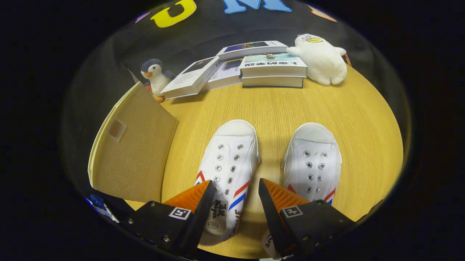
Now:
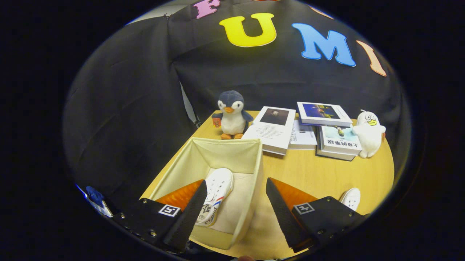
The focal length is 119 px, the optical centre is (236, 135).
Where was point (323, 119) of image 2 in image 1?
[243, 49]
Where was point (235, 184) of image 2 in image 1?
hidden
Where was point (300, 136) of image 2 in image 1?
[223, 73]
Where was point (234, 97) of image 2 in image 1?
[150, 63]
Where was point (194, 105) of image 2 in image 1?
hidden
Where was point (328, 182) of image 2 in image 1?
[262, 115]
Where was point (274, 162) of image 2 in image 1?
[192, 106]
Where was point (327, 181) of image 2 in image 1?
[258, 113]
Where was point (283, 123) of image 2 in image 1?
[202, 67]
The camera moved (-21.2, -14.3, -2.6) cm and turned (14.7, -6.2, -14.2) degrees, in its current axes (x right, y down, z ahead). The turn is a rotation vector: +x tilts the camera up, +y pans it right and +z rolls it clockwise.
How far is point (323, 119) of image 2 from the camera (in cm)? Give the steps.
Same point in image 1: (243, 49)
Lens distortion: too large to triangulate
Depth by eye ≈ 36.8 cm
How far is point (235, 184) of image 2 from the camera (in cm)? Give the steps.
Same point in image 1: hidden, so can't triangulate
Depth by eye ≈ 34.8 cm
